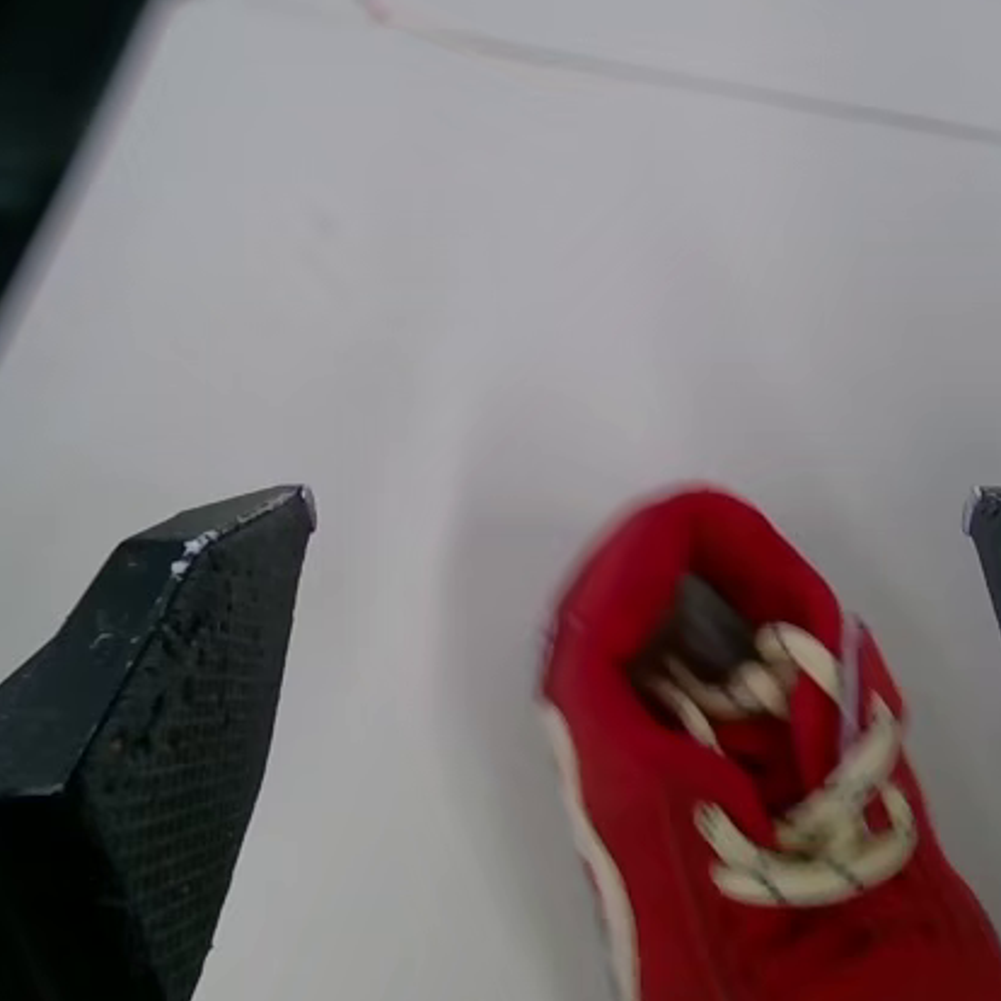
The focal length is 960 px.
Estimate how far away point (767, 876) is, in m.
0.154
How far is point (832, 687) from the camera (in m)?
0.165
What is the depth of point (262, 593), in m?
0.084
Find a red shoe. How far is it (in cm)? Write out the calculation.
Position in the image: (777, 883)
Edge pixels: (591, 872), (901, 745)
Apparent span = sqrt((901 - 591)^2 + (872 - 745)^2) = 335 px
Physical span: about 5.8 cm
Distance from the camera = focal length * physical span / apparent span = 960 * 5.8 / 335 = 16.6 cm
